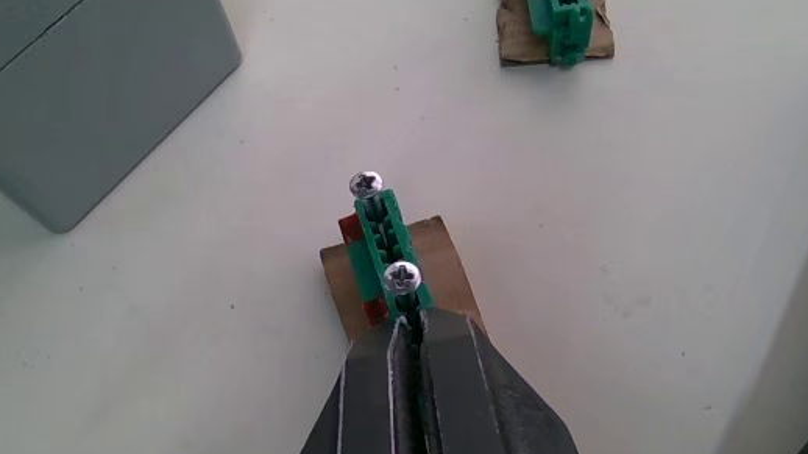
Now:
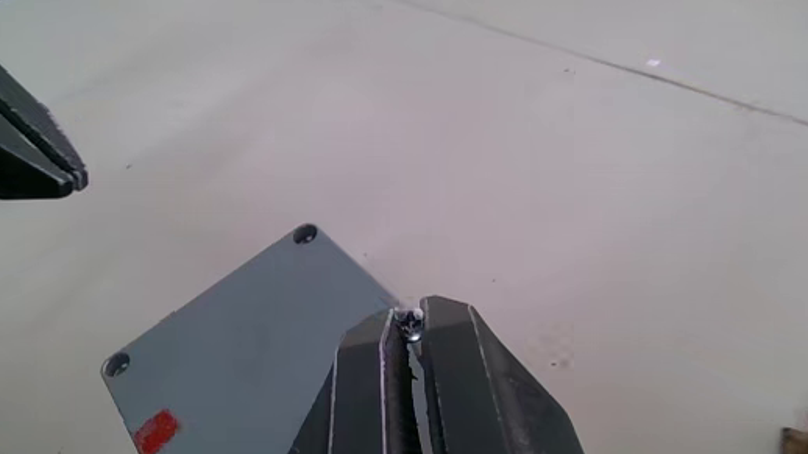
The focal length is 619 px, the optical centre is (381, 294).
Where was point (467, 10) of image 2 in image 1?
out of view
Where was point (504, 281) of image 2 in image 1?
out of view
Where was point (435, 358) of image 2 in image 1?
on the gripper
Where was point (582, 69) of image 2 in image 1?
out of view
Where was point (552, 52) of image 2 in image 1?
out of view
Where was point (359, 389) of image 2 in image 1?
on the gripper
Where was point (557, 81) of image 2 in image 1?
out of view
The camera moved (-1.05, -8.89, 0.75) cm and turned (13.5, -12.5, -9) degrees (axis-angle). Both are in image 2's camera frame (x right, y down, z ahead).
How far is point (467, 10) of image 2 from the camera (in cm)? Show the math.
In image 1: out of view, so can't triangulate
Estimated depth ≈ 32.7 cm
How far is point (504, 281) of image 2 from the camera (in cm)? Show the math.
In image 1: out of view, so can't triangulate
Estimated depth ≈ 20.4 cm
